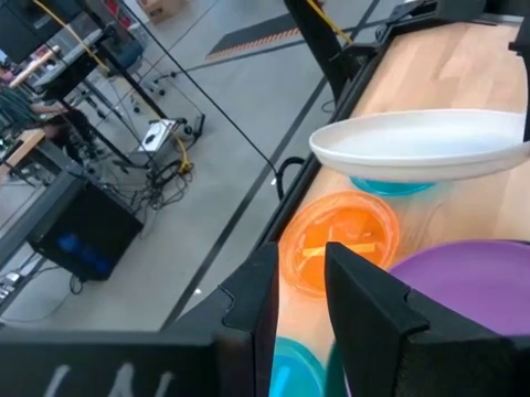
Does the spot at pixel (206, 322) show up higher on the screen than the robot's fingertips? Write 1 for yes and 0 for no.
0
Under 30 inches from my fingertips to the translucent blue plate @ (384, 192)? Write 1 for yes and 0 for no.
1
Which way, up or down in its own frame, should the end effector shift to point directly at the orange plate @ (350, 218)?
down
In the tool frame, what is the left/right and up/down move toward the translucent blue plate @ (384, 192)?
5.5 inches right, then 3.6 inches down
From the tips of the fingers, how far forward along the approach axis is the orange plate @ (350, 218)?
13.4 inches
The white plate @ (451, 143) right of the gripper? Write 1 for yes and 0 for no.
1
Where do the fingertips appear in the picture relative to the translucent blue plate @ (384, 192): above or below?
below
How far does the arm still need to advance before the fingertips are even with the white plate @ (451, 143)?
8.5 inches
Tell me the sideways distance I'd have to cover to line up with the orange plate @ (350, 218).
3.8 inches right
